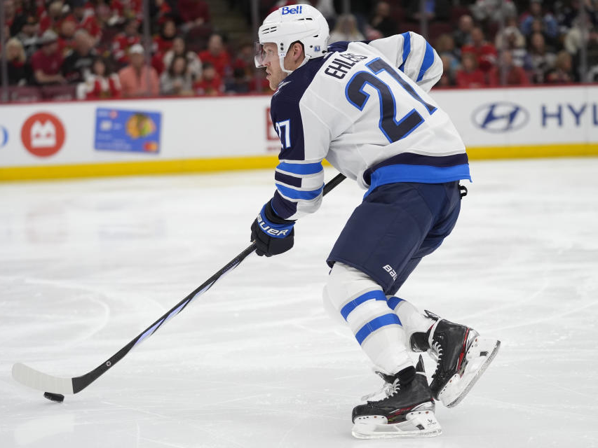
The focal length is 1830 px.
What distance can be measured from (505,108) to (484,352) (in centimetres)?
1469

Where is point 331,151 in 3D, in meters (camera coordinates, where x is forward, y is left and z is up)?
(4.50, -0.08, 0.18)

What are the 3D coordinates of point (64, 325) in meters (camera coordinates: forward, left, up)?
(6.60, 0.84, -0.37)

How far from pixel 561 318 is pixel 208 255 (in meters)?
3.19

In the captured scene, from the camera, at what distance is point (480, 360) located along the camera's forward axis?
445 centimetres

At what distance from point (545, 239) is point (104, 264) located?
2.33 m

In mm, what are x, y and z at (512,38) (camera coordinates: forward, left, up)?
(19531, -2282, 1979)

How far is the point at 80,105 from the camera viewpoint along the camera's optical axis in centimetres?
1770

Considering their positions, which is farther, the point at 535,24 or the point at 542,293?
the point at 535,24

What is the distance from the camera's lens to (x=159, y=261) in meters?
8.97

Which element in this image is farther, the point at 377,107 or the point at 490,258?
the point at 490,258

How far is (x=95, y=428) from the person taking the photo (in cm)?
451

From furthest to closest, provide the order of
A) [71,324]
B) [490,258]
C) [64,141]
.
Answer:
[64,141] → [490,258] → [71,324]

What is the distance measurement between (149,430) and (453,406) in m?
0.74

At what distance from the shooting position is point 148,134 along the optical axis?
18.1 m

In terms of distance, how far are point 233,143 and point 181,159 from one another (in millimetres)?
544

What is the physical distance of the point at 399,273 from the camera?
4.33 m

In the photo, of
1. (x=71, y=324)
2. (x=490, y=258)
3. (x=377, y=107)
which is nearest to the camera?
(x=377, y=107)

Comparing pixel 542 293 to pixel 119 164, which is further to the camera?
pixel 119 164

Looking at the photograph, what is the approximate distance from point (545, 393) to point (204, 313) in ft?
7.69

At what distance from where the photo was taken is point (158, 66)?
18.4 m

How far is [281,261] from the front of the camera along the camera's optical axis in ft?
28.6

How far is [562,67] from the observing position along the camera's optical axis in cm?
1928
